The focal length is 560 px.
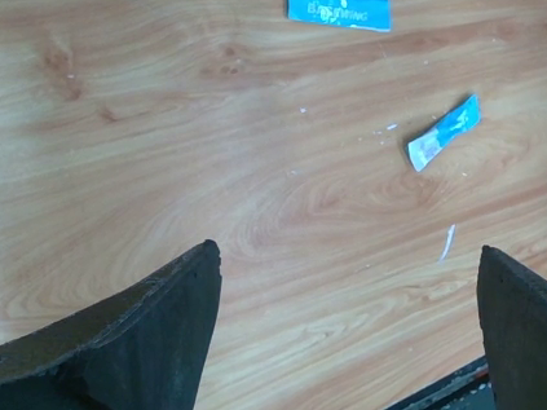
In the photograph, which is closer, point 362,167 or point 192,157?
point 192,157

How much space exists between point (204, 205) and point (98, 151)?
0.218 ft

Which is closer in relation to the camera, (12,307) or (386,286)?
(12,307)

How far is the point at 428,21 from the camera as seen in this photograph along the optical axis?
1.263 feet

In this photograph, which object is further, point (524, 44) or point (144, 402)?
point (524, 44)

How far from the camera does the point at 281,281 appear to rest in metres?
0.373

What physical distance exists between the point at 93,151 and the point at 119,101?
3.1 centimetres

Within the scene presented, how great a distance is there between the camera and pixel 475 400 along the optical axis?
466mm

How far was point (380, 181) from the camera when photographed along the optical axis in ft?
1.282

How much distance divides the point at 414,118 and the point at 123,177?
0.202m

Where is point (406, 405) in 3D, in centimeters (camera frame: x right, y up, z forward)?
(10.8, -16.2, 44.4)

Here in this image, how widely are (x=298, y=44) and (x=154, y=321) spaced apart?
0.278 m

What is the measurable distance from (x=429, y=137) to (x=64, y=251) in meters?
0.249

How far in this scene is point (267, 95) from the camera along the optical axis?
0.348 metres

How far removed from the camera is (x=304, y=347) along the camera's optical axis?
38.8cm

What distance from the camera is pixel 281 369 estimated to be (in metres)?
0.384

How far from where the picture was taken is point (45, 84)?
30.1 centimetres

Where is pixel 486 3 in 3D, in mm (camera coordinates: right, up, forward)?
(162, 154, 403)

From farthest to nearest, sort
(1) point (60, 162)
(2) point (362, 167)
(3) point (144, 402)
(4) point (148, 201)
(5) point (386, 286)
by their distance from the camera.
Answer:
(5) point (386, 286) > (2) point (362, 167) > (4) point (148, 201) > (1) point (60, 162) > (3) point (144, 402)

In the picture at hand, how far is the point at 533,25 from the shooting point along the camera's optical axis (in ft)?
1.391

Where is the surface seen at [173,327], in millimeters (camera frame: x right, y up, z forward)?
(-19, -24, 114)

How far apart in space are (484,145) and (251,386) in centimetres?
24.9

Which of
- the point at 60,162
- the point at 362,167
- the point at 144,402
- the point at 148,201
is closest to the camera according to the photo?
the point at 144,402
